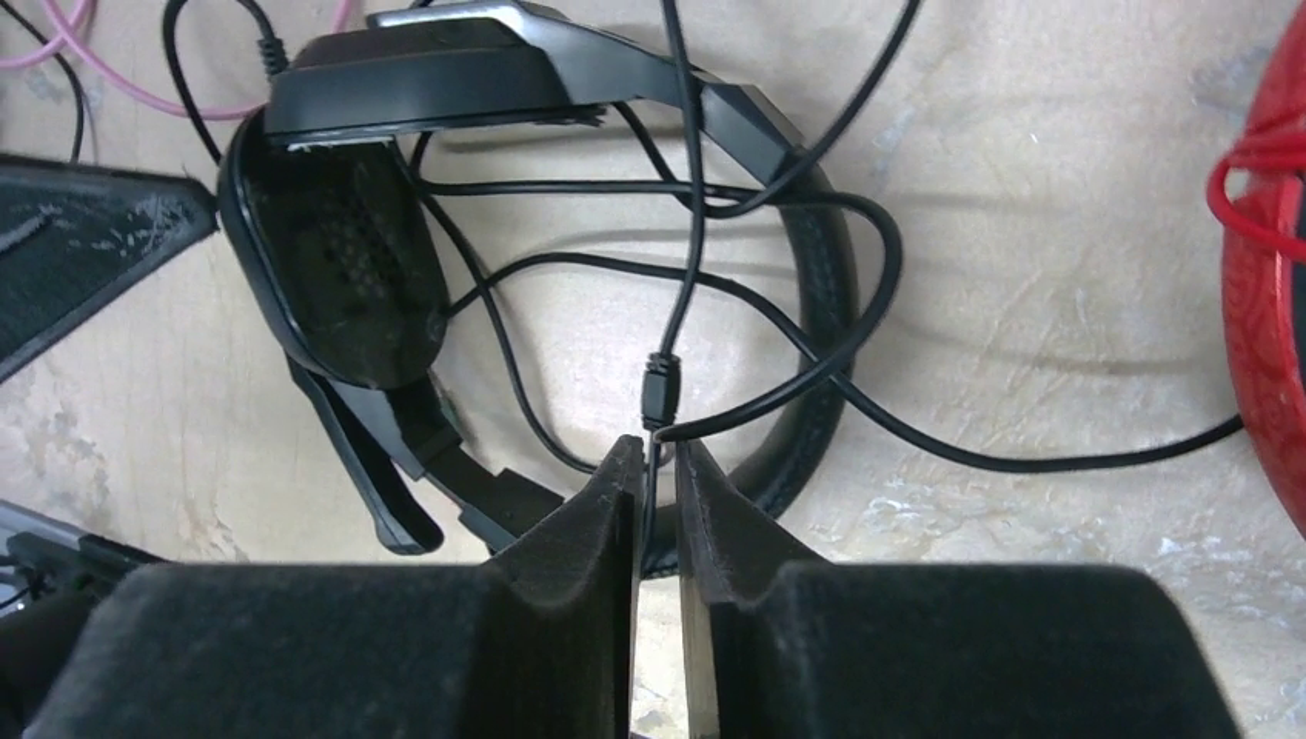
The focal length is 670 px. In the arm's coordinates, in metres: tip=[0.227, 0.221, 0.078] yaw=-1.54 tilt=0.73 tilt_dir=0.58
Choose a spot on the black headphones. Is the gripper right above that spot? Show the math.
Black headphones: pixel (459, 65)
Spot straight below the gripper: (754, 371)
Offset right in the image ≈ -0.049 m
Offset up in the image ≈ 0.082 m
Image right, in the arm's axes = (cos(yaw), sin(yaw)) = (cos(-1.54), sin(-1.54)) = (0.031, -1.000)
Image up, in the arm's axes = (-sin(yaw), cos(yaw)) = (1.000, 0.031)
Move = offset right × image right + offset up × image up = -0.049 × (0.031, -1.000) + 0.082 × (1.000, 0.031) = (0.080, 0.052) m
Goal = tip + move = (0.227, 0.221) + (0.080, 0.052) = (0.307, 0.273) m
Length of the move = √(0.080² + 0.052²) = 0.095 m
Lined up (within 0.02 m)? 0.095 ≥ 0.02, so no
